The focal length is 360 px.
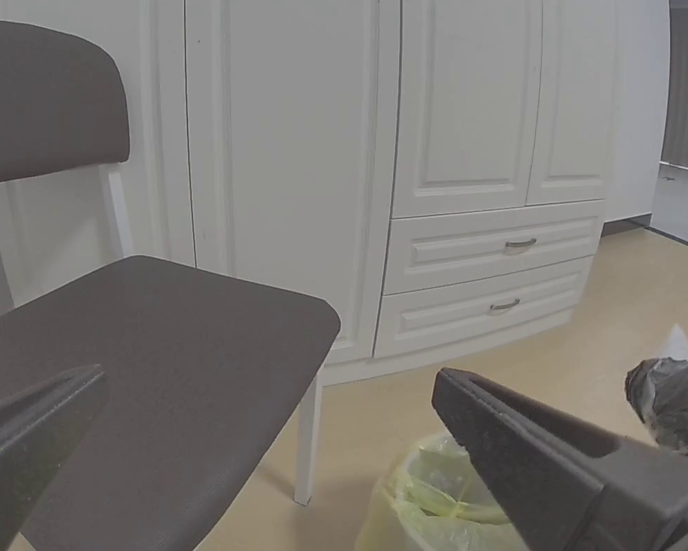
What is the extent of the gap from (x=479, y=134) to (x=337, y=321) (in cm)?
56.2

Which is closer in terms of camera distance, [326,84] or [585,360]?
[326,84]

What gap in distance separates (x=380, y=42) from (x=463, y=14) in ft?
0.683

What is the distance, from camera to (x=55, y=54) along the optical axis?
0.319m

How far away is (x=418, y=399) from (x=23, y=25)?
1079mm

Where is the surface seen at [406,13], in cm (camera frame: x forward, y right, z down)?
(57.4, 14.0, -48.2)

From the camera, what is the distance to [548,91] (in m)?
0.775

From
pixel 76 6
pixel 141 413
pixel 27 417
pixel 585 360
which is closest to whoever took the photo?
pixel 27 417

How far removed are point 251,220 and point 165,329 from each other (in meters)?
0.329

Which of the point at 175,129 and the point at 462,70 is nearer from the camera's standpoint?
the point at 175,129

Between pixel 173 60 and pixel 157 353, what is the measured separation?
1.517ft

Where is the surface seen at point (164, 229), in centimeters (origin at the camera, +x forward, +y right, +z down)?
(60.4, -32.7, -7.6)

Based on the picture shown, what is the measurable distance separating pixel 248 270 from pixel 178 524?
0.540 m

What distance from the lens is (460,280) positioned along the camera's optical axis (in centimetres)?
91.6

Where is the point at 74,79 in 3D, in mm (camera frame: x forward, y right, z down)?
(356, -367, -259)

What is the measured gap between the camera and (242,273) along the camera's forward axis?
0.700m

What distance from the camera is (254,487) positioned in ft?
2.165

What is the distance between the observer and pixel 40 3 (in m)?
0.340

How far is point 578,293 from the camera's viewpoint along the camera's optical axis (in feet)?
3.837

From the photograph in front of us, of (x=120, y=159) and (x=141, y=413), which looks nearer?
(x=141, y=413)

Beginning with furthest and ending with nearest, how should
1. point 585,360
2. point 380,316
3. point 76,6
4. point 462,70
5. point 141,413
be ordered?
point 585,360, point 380,316, point 462,70, point 76,6, point 141,413

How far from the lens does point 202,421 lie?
0.278 meters

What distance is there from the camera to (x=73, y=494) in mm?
192
